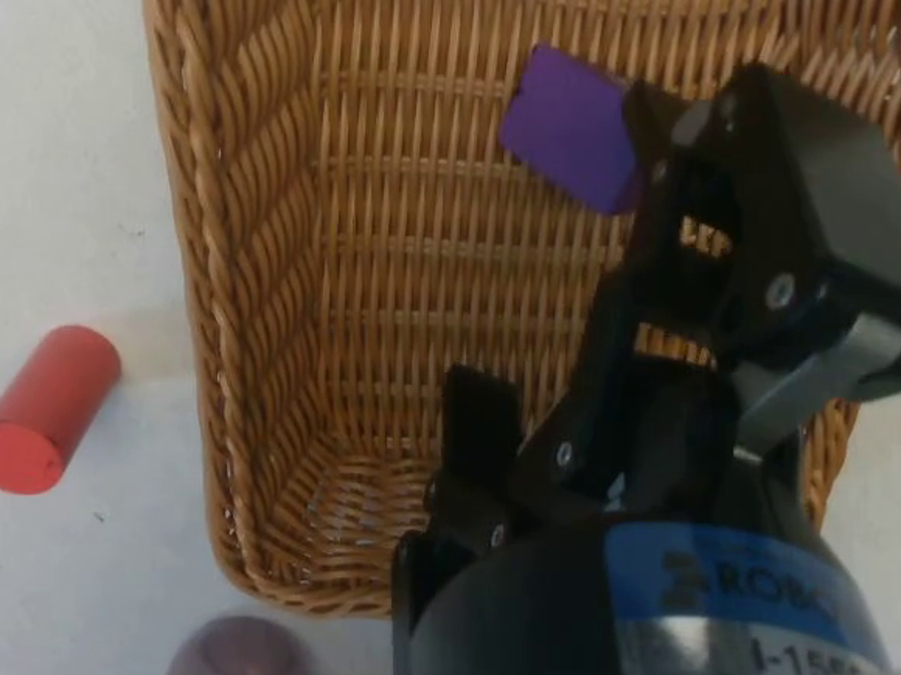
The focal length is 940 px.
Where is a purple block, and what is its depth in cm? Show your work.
Pixel: (567, 126)
Endpoints: (555, 182), (607, 76)
Apparent size = sqrt((607 - 555)^2 + (182 - 76)^2) = 118 px
True size: about 3.0 cm
Distance = focal length * true size / apparent size = 940 * 3.0 / 118 = 23.9 cm
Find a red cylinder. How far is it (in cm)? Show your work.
Pixel: (44, 410)
Endpoints: (8, 387), (84, 432)
Apparent size = sqrt((84 - 8)^2 + (432 - 387)^2) = 88 px
True size: about 2.8 cm
Distance = focal length * true size / apparent size = 940 * 2.8 / 88 = 29.9 cm
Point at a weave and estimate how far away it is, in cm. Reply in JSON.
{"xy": [392, 280], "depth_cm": 30.7}
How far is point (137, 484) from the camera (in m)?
0.384
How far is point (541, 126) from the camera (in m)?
0.260
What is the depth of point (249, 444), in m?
0.292
